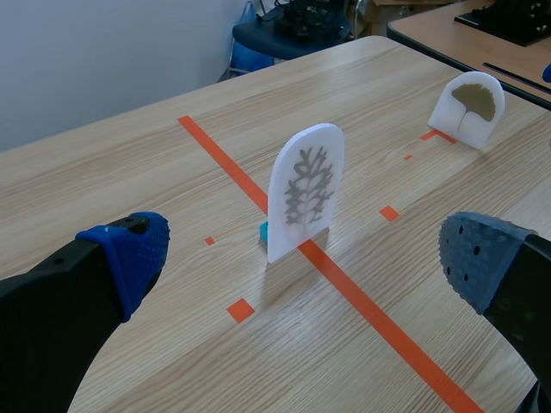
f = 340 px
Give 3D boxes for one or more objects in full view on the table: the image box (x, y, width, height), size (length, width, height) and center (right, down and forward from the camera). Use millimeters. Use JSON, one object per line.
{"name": "white rounded board", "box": [268, 124, 76, 138], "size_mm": [87, 15, 145], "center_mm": [29, -7, 326]}

